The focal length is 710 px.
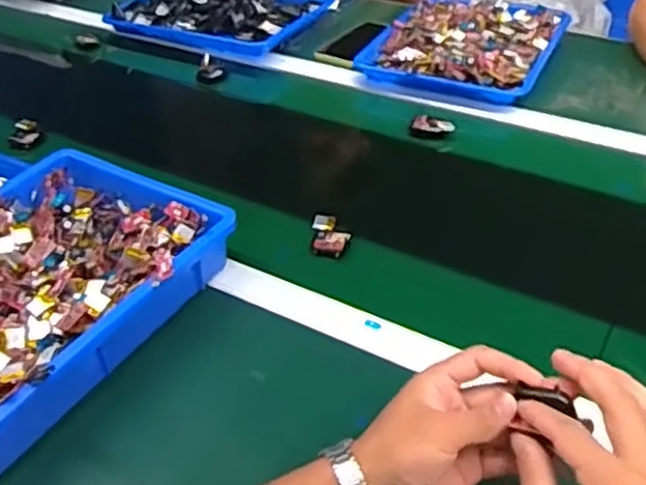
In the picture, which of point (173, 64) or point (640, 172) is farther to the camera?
point (173, 64)

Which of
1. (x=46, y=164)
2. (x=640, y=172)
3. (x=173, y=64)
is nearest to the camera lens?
(x=46, y=164)

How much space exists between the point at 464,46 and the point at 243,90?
325 millimetres

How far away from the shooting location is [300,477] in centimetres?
43.6

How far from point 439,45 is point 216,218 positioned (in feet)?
1.648

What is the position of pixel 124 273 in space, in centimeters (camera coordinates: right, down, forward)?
(-17.8, 2.7, 62.8)

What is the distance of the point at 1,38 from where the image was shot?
138.0 cm

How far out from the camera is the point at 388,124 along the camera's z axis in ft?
3.239

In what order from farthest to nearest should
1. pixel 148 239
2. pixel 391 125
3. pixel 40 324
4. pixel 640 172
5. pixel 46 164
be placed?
pixel 391 125, pixel 640 172, pixel 46 164, pixel 148 239, pixel 40 324

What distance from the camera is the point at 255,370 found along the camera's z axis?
608 millimetres

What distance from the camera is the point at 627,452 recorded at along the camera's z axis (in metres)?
0.387

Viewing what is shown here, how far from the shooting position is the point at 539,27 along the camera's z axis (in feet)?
3.518

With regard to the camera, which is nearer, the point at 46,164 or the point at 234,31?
the point at 46,164

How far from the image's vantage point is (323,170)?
5.021 feet

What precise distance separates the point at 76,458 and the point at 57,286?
0.491 feet

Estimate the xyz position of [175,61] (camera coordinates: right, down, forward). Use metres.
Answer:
(-0.228, -0.279, 1.088)

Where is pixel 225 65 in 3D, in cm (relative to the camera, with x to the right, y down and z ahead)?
(-14.5, -25.9, 103.9)

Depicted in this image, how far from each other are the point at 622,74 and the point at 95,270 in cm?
75.0

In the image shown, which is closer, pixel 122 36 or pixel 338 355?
pixel 338 355

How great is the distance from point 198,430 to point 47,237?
241 mm

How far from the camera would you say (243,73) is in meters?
1.036

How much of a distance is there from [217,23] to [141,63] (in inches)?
5.43

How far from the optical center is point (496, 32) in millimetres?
1042
